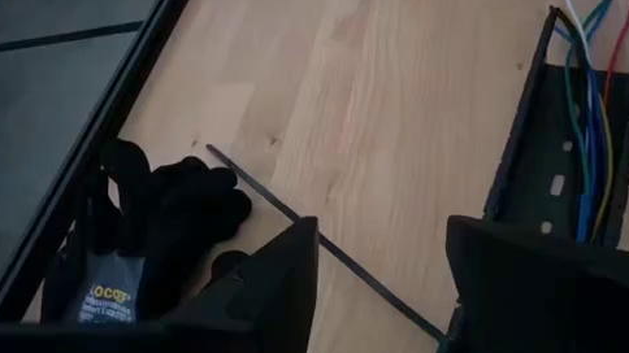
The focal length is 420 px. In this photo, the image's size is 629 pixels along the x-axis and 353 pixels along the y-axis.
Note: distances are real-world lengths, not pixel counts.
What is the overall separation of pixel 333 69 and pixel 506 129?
0.452ft

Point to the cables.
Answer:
(591, 118)

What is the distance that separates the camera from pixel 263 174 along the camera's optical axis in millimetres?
297

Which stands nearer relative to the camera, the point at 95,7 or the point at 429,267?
the point at 429,267

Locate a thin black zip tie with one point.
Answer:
[361, 273]

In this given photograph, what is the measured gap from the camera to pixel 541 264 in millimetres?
68

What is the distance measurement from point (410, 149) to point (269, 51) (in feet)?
0.544

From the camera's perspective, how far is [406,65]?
29.4 centimetres

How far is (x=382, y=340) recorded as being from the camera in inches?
8.45

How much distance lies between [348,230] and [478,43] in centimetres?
15.7

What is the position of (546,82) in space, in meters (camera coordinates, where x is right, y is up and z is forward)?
(0.141, 0.057, 0.242)

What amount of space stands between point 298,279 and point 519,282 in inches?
1.53

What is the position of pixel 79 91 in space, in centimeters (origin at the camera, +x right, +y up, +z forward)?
(-110.6, 40.5, 206.7)

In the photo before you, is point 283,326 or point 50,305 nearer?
point 283,326

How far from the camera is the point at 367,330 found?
0.722ft

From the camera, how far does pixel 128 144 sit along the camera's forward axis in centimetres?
27.7

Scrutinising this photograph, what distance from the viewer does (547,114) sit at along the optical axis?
232mm

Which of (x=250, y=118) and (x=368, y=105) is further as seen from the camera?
(x=250, y=118)

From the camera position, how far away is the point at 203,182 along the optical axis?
0.840 ft
